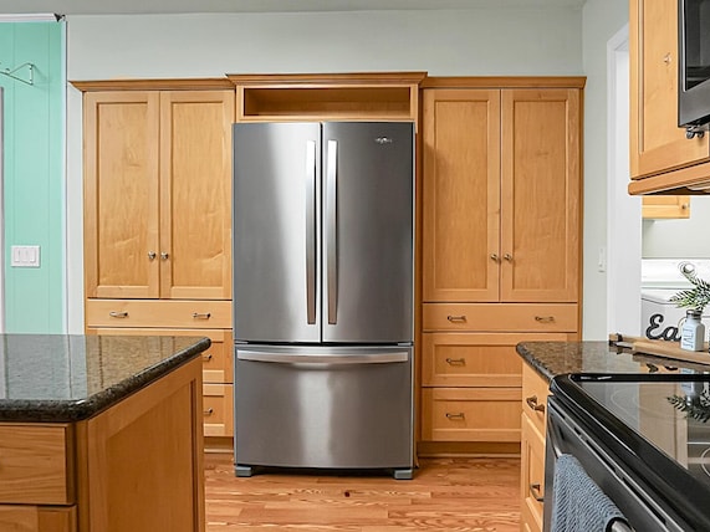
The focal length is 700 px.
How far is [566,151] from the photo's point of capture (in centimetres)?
371

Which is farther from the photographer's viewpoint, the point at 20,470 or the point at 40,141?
the point at 40,141

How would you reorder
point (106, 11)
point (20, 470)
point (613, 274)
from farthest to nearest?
point (106, 11)
point (613, 274)
point (20, 470)

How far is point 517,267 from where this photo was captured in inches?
147

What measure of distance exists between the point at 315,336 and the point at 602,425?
2352mm

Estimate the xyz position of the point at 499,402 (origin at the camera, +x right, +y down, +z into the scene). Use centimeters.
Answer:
(76, 72, 372)

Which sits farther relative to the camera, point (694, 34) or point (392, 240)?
point (392, 240)

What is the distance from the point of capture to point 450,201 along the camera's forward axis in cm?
374

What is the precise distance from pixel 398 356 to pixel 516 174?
1.17 m

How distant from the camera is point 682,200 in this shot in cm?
493

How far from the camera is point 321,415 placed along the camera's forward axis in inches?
135

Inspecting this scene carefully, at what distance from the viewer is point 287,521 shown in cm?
298

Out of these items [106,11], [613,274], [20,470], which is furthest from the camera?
[106,11]

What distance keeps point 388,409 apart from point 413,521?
62 cm

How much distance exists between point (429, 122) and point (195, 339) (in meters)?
2.04

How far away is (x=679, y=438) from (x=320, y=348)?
2.43m

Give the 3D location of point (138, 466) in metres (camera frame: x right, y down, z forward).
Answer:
(-0.52, 0.49, 1.69)

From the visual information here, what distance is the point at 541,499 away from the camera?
6.35 ft

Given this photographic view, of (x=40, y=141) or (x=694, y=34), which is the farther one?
(x=40, y=141)

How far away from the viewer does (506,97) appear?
372 centimetres

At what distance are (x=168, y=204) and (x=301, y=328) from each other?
1040 millimetres

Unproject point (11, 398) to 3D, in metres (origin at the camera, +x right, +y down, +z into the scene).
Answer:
(-0.68, 0.26, 1.39)

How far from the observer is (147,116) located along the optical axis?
3765mm
